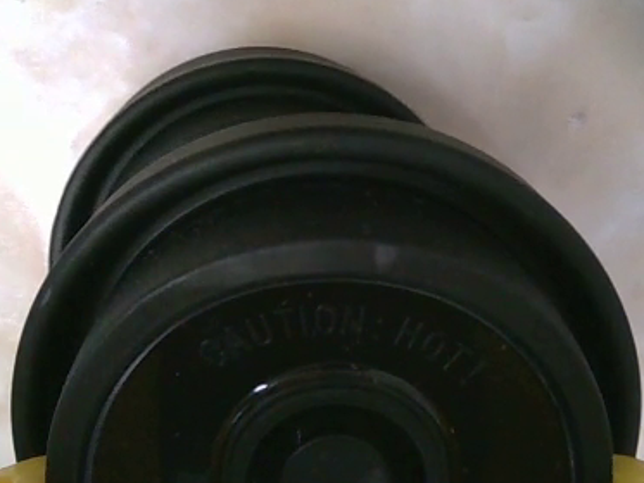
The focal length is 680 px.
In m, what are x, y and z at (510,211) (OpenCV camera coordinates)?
(0.024, -0.004, 0.088)

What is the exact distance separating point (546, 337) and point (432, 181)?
0.024 m

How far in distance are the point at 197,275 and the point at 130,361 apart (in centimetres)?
1.3

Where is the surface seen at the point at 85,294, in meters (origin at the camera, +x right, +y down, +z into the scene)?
(-0.031, 0.007, 0.090)

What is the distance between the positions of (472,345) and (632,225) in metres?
0.131

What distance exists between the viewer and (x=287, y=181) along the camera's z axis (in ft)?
0.277

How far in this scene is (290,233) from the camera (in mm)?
75

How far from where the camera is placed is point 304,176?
8.4 cm

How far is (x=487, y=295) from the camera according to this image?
0.248ft

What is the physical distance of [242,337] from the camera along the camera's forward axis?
0.252 ft

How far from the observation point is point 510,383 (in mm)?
80

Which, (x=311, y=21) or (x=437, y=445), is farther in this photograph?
(x=311, y=21)

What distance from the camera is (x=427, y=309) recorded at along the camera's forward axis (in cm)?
7.6

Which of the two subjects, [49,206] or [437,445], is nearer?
[437,445]

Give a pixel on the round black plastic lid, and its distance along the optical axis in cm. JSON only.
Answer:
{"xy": [344, 285], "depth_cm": 7.5}

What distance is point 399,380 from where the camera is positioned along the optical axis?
79mm
